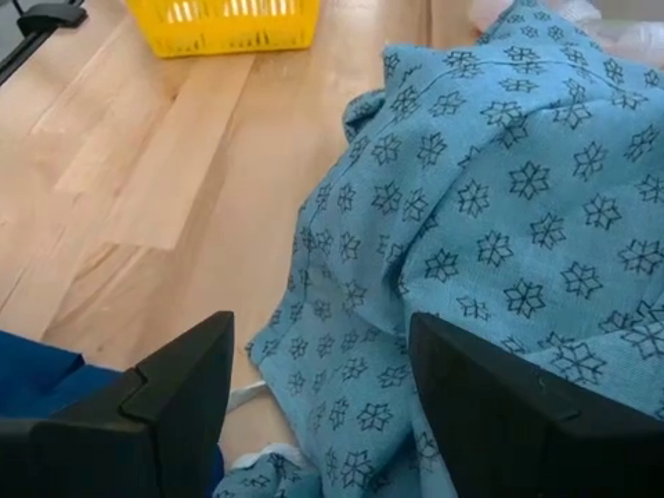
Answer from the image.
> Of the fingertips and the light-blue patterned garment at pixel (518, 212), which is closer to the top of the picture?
the light-blue patterned garment at pixel (518, 212)
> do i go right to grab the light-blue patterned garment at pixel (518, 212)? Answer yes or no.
yes
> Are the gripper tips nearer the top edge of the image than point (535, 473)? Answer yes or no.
yes
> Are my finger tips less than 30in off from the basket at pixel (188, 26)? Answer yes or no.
yes
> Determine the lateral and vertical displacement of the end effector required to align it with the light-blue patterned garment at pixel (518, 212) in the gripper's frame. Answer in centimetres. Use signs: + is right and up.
(4.6, 2.7)
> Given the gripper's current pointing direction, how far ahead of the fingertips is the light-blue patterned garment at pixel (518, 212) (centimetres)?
1.1
